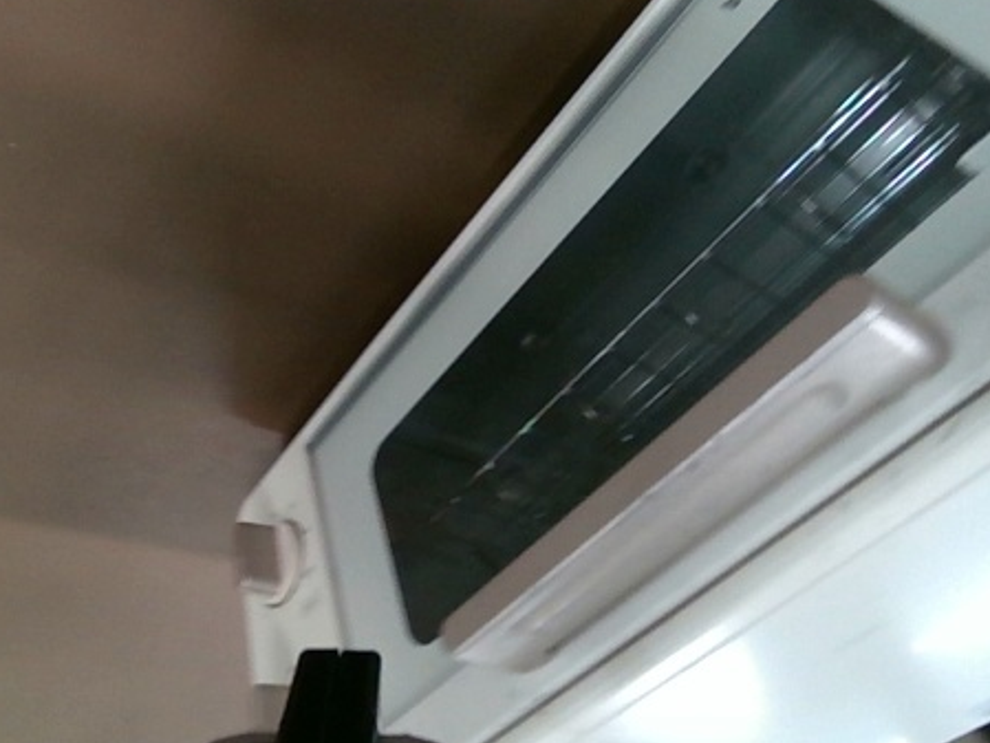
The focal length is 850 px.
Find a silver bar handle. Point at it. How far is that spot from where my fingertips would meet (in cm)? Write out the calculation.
Where the fingertips would meet: at (351, 683), depth ~ 15.5 cm
Silver bar handle: at (702, 466), depth ~ 17.9 cm
Forward = object depth - fingertip depth = 17.9 - 15.5 = 2.4 cm
Right of the fingertips ~ 7.3 cm
Down from the fingertips ~ -3.8 cm
Total distance = sqrt(forward**2 + right**2 + down**2) = sqrt(2.4**2 + 7.3**2 + (-3.8)**2) = 8.6 cm
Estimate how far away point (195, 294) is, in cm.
35.2
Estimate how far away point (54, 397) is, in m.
0.37
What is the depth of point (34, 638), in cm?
50.6
